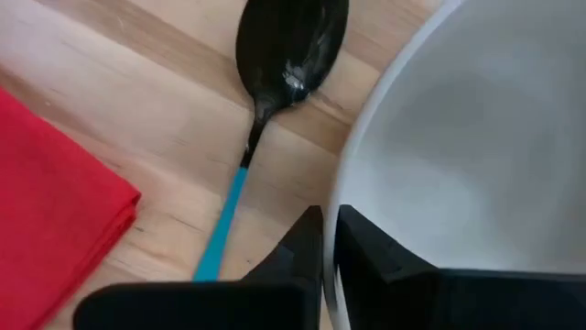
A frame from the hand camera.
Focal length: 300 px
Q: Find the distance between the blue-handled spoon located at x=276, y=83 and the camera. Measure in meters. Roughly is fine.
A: Maybe 0.12 metres.
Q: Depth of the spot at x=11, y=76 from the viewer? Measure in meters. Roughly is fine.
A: About 0.13 metres from the camera.
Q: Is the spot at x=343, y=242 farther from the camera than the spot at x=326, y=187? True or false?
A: False.
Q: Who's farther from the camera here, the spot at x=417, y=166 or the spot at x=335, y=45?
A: Probably the spot at x=417, y=166.
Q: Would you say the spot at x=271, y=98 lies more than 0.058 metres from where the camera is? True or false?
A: True.
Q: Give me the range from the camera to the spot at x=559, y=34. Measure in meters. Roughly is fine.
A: Roughly 0.12 metres from the viewpoint.
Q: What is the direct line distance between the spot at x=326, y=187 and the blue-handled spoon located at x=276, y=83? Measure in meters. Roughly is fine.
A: I'd say 0.06 metres.
